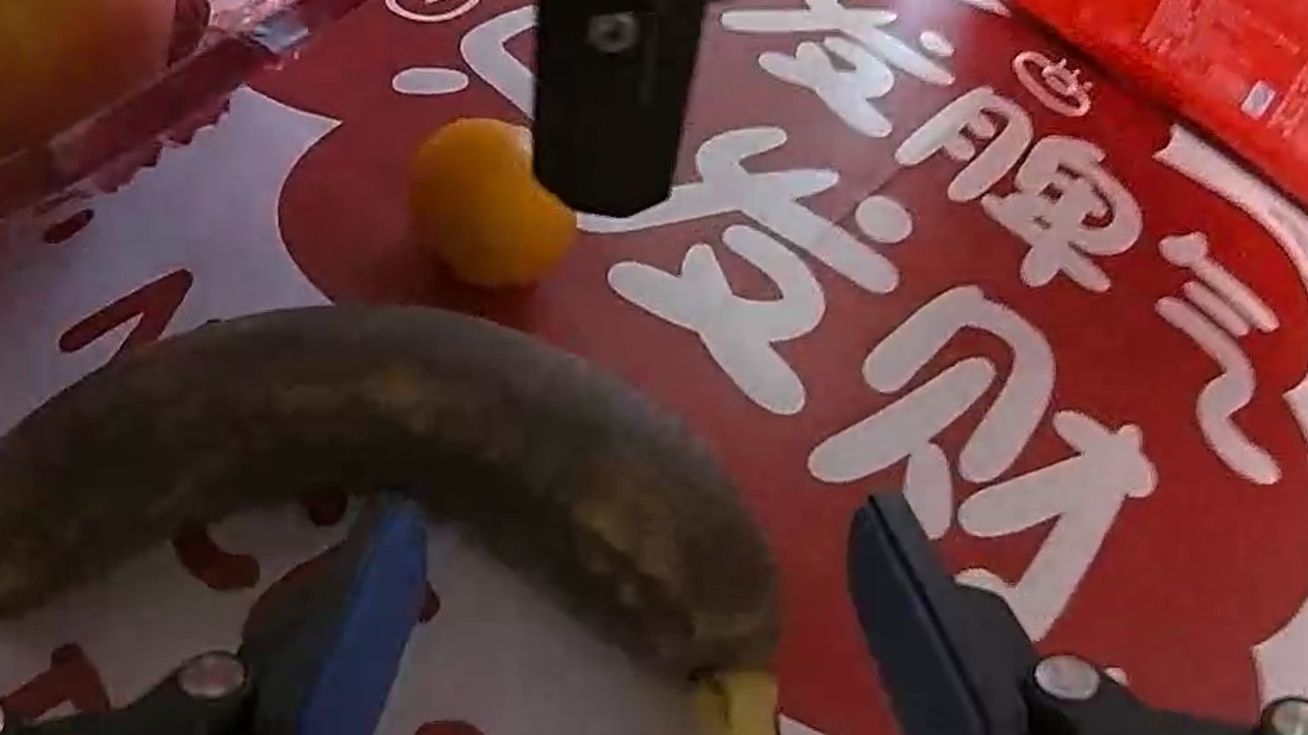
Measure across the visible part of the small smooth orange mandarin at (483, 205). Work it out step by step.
Physical size ≈ 3.7 cm
Edges: (439, 127), (530, 288)
Apparent size = √((530 − 439)² + (288 − 127)²) = 185 px
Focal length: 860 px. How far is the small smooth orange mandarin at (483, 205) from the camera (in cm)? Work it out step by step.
Distance from the camera = focal length × physical size / apparent size = 860 × 3.7 / 185 = 17.2 cm
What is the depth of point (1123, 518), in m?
0.164
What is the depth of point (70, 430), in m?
0.109
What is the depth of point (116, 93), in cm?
13.2
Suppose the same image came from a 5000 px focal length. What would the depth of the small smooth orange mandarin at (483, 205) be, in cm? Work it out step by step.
Distance from the camera = focal length × physical size / apparent size = 5000 × 3.7 / 185 = 100.0 cm
